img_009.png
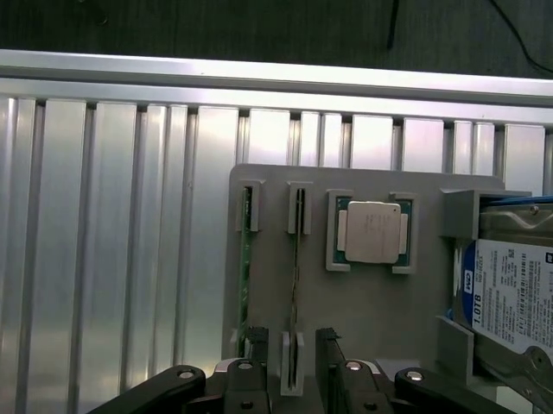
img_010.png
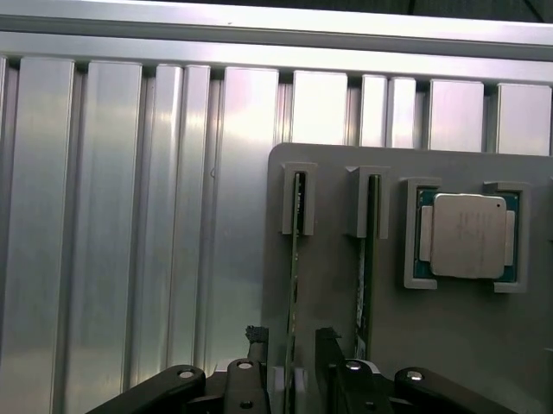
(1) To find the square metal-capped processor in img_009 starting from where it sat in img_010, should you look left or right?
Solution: Left.
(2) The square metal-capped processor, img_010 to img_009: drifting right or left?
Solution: Left.
